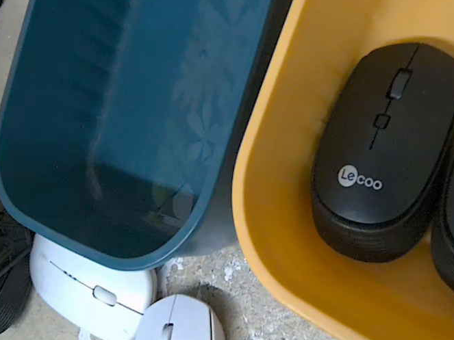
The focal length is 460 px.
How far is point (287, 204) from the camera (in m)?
0.216
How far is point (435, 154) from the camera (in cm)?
19.7
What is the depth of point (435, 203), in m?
0.204
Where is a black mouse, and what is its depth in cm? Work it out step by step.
Position in the image: (379, 162)
Edges: (355, 258), (413, 42)
Size in the image = √((413 − 355)² + (258 − 42)²) = 224 px
Real size ≈ 9.7 cm
Distance = focal length × real size / size in the image = 460 × 9.7 / 224 = 19.9 cm
